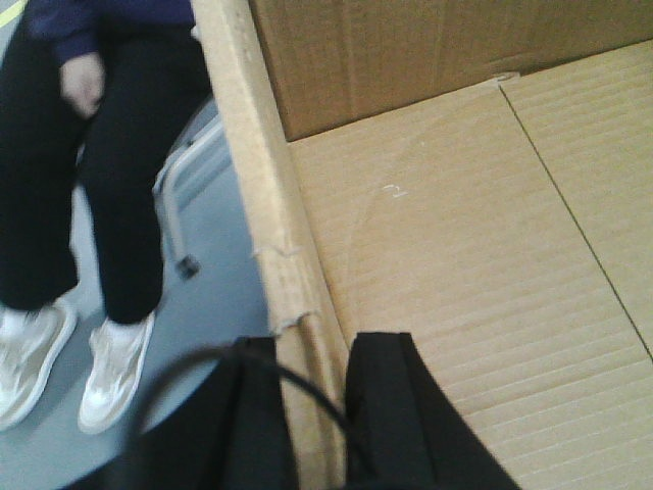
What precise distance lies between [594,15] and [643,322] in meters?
0.195

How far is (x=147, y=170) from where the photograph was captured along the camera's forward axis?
874 mm

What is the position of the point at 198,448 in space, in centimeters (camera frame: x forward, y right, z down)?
(7.4, -1.7, 3.3)

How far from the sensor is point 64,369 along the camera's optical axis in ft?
3.368

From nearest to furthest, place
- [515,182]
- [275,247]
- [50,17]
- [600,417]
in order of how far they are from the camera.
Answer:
[275,247], [600,417], [515,182], [50,17]

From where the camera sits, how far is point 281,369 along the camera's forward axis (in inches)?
3.90

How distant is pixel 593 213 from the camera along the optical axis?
12.38 inches

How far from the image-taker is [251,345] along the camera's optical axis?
109 mm

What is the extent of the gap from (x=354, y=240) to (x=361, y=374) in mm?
234

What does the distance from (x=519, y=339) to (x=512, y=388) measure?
0.087 ft

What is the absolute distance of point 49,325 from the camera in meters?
1.026

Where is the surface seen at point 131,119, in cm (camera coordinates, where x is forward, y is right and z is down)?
(85.4, -30.8, -17.4)

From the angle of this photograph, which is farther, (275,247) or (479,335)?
(479,335)

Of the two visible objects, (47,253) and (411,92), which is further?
(47,253)

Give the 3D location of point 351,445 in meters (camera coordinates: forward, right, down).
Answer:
(0.083, 0.006, 0.036)

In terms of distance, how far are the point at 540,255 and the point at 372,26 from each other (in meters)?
0.165

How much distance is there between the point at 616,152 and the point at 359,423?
0.312m

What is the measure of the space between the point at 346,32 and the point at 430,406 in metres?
0.245

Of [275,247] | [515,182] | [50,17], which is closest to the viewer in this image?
[275,247]

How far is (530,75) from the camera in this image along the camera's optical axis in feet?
1.017

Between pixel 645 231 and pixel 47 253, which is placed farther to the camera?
pixel 47 253

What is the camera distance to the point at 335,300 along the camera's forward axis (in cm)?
30.3

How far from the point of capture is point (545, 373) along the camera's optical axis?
27.0cm
